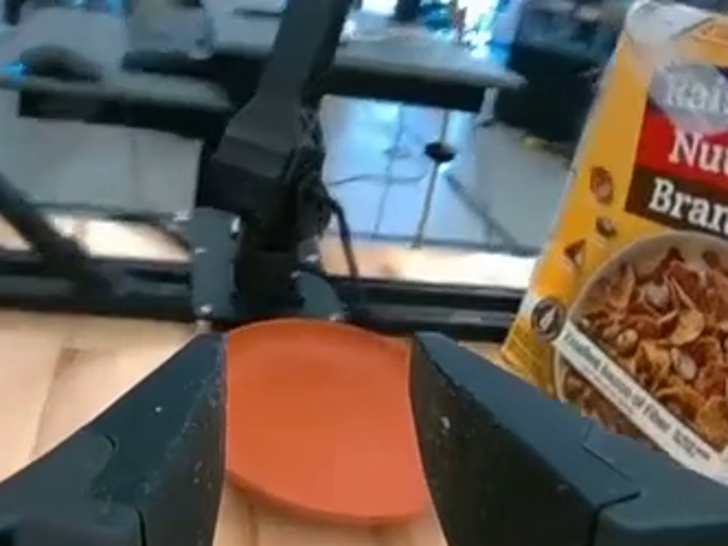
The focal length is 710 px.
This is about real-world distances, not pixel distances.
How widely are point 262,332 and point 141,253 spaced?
19.6 centimetres

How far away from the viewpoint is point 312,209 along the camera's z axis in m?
0.567

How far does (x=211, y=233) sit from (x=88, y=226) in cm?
13.2

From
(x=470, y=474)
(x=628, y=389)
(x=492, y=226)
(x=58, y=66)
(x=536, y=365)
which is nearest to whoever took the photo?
(x=470, y=474)

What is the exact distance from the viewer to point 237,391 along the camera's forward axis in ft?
1.632

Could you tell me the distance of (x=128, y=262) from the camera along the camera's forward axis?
2.008ft

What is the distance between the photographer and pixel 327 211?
22.84 inches

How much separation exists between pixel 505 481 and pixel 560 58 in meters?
4.350

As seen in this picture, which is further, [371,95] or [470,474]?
[371,95]

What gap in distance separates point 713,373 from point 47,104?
84.3 cm

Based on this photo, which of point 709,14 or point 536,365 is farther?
point 536,365

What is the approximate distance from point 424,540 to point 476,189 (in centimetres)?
307.4

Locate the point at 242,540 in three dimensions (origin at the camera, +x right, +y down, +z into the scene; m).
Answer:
(-0.070, 0.152, 0.403)

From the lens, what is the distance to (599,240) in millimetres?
560

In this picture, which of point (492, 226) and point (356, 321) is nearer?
point (356, 321)

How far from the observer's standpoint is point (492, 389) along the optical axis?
88mm

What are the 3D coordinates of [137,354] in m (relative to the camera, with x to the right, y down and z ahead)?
(-0.176, 0.063, 0.531)

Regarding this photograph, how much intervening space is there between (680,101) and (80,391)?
1.475 feet

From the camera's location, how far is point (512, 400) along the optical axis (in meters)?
0.084

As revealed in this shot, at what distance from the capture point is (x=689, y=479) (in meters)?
0.068

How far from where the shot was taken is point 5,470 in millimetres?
402

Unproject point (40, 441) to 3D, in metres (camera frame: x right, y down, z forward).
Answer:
(-0.206, 0.108, 0.429)

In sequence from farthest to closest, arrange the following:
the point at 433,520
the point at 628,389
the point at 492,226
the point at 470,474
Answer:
the point at 492,226 > the point at 628,389 > the point at 433,520 > the point at 470,474
